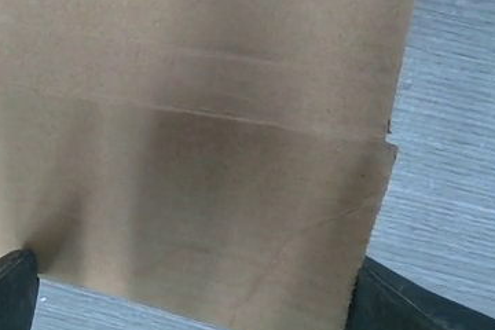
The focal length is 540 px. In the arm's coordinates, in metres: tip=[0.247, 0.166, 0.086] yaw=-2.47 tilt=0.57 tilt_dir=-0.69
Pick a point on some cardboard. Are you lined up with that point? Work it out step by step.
Cardboard: at (121, 65)
Spot straight below the gripper: (178, 256)
Gap right in the picture ≈ -0.010 m
Gap up in the picture ≈ 0.053 m
Picture right, in the arm's axes = (cos(yaw), sin(yaw)) = (cos(-2.47), sin(-2.47)) = (-0.783, -0.622)
Picture up, in the arm's axes = (-sin(yaw), cos(yaw)) = (0.622, -0.783)
Move = gap right × picture right + gap up × picture up = -0.010 × (-0.783, -0.622) + 0.053 × (0.622, -0.783) = (0.041, -0.035) m
New position = tip + move = (0.247, 0.166) + (0.041, -0.035) = (0.288, 0.131) m
Distance to move = √(0.041² + (-0.035)²) = 0.054 m
Lined up (within 0.02 m)? 0.054 ≥ 0.02, so no
